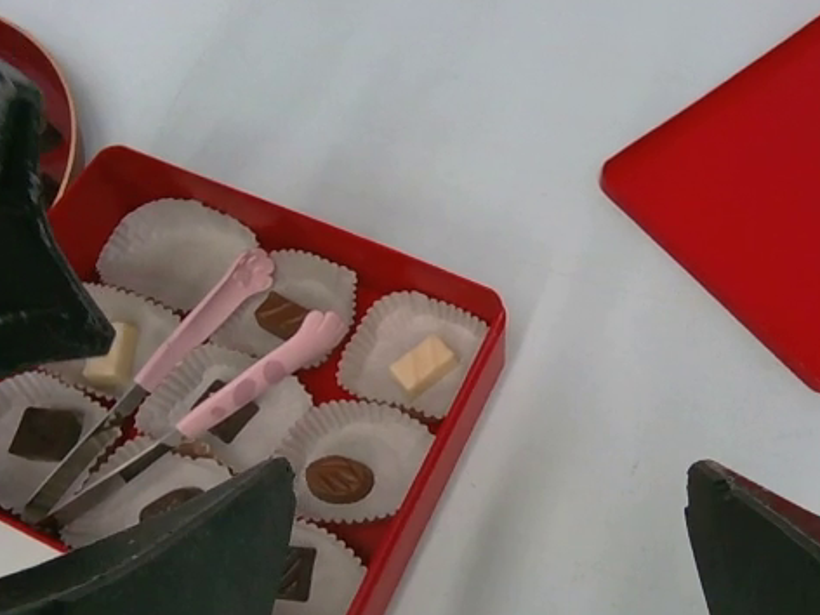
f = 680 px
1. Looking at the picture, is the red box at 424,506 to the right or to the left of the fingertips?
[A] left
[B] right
[A]
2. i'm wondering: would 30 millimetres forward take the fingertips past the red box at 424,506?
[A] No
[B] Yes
[A]
